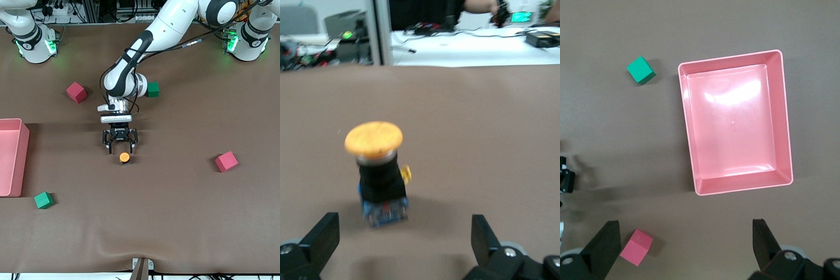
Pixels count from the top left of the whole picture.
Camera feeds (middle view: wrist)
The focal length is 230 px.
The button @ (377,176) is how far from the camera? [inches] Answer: 6.3 in
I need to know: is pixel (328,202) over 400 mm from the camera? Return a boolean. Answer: false
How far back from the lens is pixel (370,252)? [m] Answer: 0.158 m
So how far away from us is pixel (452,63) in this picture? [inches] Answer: 23.8 in
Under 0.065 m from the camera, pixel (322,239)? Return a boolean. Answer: false
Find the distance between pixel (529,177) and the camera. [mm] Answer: 213 mm
